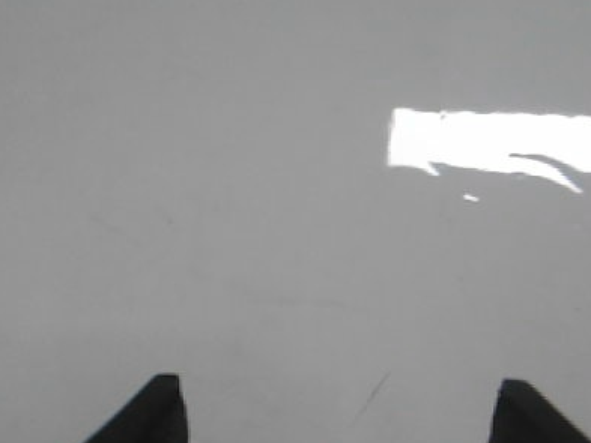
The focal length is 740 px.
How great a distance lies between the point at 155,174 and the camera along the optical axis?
0.216 metres

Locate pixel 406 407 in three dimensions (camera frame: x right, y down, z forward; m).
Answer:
(0.030, 0.050, 0.196)

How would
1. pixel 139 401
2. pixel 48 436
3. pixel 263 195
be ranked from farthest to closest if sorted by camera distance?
pixel 263 195 > pixel 48 436 > pixel 139 401

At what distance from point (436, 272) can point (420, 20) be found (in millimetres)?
81

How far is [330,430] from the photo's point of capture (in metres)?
0.194

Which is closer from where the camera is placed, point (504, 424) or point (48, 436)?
point (504, 424)

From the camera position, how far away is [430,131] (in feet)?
0.717

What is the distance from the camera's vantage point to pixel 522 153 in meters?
0.216

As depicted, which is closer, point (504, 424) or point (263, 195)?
point (504, 424)

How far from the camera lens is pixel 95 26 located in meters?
0.229

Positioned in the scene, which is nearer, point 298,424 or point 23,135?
point 298,424

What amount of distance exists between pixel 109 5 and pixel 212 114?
0.048 metres

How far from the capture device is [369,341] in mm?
202

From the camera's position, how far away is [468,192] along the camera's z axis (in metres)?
0.215

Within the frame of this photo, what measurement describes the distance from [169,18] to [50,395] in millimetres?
115

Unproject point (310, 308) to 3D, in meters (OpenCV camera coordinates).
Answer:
(0.004, 0.024, 0.204)

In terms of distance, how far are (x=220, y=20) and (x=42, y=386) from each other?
117 mm

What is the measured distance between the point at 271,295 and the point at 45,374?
6.2 centimetres

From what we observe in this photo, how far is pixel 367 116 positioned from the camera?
22.1 cm

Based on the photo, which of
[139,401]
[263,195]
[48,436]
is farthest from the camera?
[263,195]

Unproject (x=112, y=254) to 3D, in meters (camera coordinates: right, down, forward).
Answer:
(-0.050, 0.009, 0.209)

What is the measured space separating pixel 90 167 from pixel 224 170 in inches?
1.49

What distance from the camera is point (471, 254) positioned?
0.687 feet
